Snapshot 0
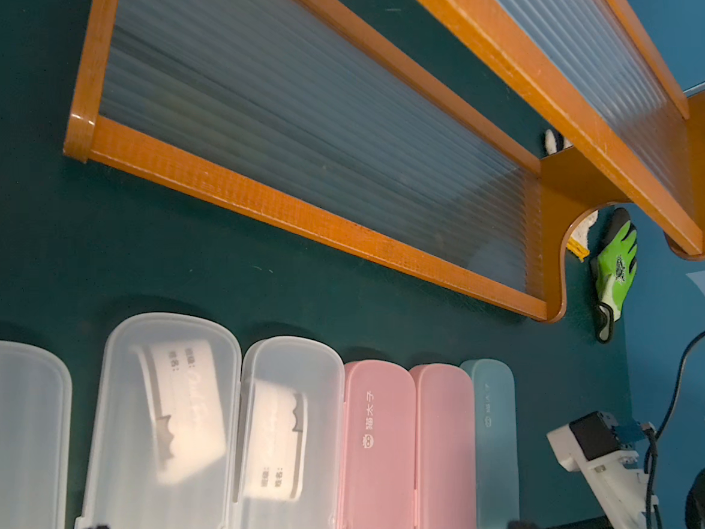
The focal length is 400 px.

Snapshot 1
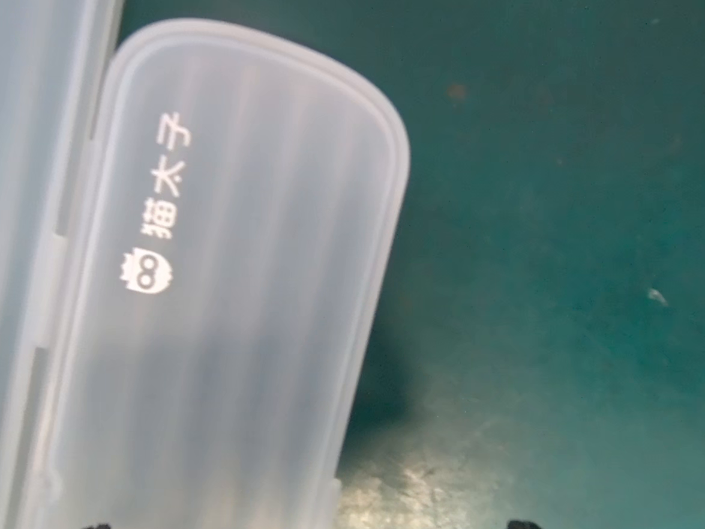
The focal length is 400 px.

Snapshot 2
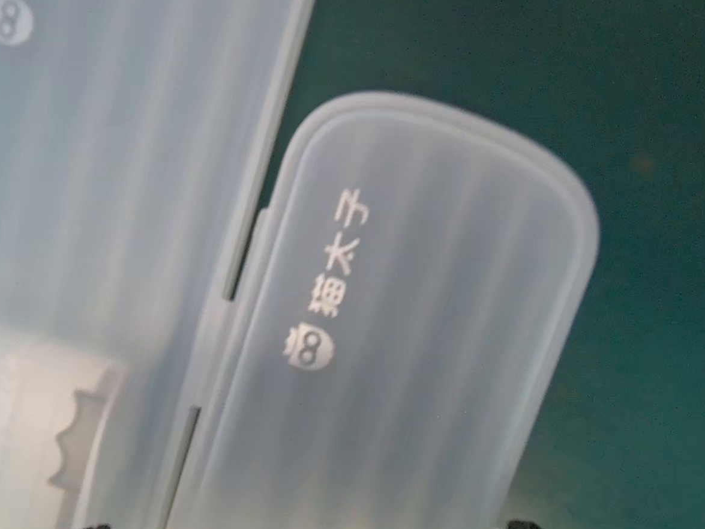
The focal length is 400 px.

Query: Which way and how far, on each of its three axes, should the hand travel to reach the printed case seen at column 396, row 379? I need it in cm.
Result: right by 2.1 cm / up by 2.3 cm / forward by 2.0 cm
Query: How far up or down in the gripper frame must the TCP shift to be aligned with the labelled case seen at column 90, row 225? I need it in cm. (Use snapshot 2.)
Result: up by 5.7 cm
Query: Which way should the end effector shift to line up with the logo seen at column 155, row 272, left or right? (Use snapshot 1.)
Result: left
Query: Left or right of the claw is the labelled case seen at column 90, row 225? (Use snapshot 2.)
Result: left
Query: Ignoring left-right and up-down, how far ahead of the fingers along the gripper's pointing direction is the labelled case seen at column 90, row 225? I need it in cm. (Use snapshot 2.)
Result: around 3.4 cm
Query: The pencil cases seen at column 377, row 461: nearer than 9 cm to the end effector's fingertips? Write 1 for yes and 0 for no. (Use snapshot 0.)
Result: 0
